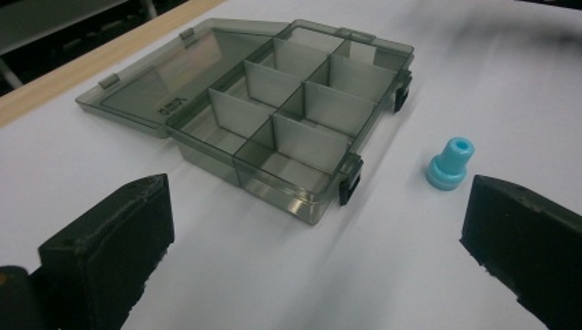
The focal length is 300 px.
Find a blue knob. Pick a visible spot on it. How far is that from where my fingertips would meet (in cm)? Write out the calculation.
Where the fingertips would meet: at (316, 184), depth ≈ 11.4 cm
Blue knob: at (448, 169), depth ≈ 21.5 cm
Forward = object depth − fingertip depth = 21.5 − 11.4 = 10.1 cm
Right of the fingertips ≈ 10.4 cm
Down from the fingertips ≈ -0.4 cm
Total distance = √(forward² + right² + down²) = √(10.1² + 10.4² + (-0.4)²) = 14.5 cm
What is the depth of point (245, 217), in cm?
21.7
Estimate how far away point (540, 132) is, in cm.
26.5
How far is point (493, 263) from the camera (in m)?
0.08
